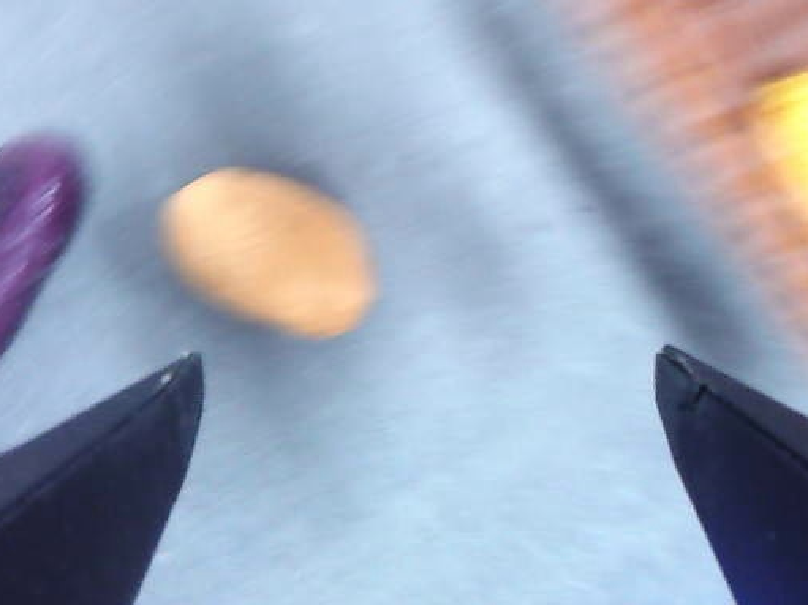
Which side of the gripper jaws is the potato on in the image, right or left?
A. right
B. left
B.
Would the fingertips overshoot the level of the potato were the gripper moved 8 inches forward along its axis?
A. Yes
B. No
A.
